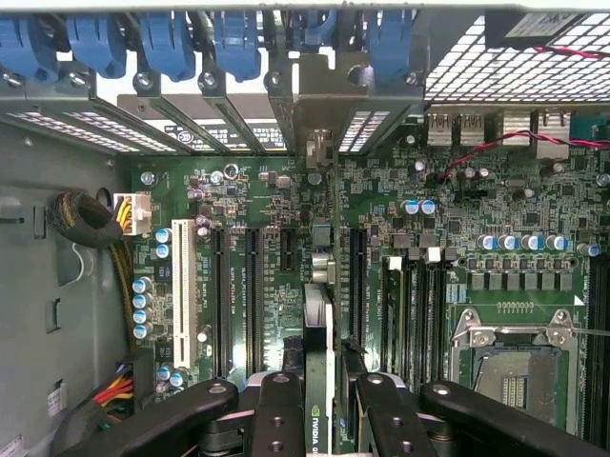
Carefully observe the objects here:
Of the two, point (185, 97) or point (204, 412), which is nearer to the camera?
point (204, 412)

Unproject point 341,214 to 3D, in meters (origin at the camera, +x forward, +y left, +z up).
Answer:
(0.223, -0.022, 0.011)

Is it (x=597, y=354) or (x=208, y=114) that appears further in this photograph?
(x=597, y=354)

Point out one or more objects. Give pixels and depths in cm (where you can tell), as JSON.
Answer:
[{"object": "thin dark rectangular gpu card", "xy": [318, 333]}, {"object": "green motherboard", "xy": [285, 199], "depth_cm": 22.4}]

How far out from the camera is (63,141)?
173mm

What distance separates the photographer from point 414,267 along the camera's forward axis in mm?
210

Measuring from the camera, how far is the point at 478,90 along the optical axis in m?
0.168

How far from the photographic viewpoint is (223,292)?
22.6 cm

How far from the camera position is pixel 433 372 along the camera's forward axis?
0.740 ft

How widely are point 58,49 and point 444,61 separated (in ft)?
0.417

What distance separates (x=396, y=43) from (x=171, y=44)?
0.199 ft

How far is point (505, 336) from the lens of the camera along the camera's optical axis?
0.224 metres

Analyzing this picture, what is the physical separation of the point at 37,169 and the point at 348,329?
0.580ft

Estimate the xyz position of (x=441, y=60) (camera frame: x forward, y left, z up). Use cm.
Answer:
(13.4, -4.9, 6.2)

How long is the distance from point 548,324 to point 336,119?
0.610 feet

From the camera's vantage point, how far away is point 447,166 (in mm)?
220

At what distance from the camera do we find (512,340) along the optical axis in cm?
22.4

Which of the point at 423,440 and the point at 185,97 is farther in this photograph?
the point at 185,97
